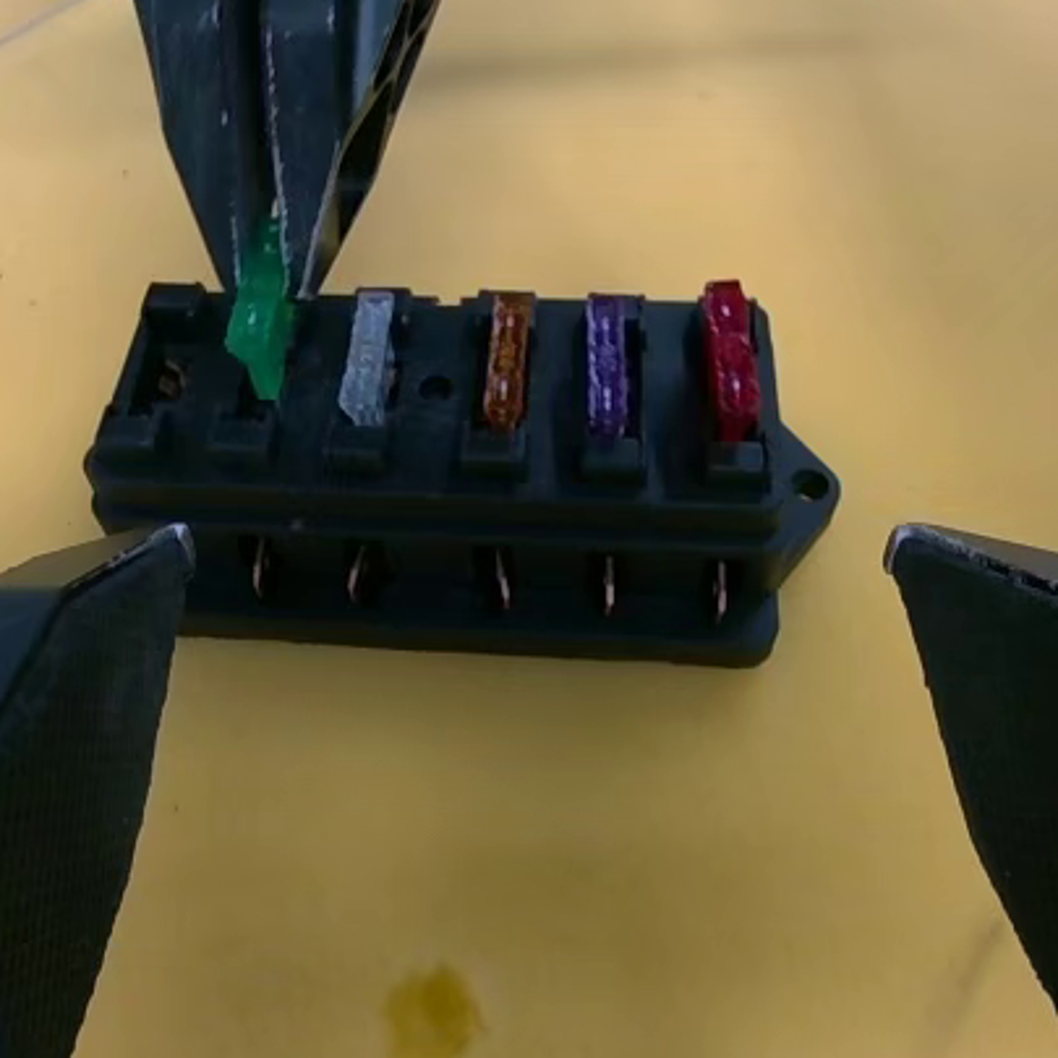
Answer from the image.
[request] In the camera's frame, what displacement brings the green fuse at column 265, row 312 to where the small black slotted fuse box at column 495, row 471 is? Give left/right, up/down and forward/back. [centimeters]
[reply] 2.7 centimeters right, 1.9 centimeters down, 0.6 centimeters forward
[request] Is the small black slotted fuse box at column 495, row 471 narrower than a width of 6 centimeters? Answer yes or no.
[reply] yes
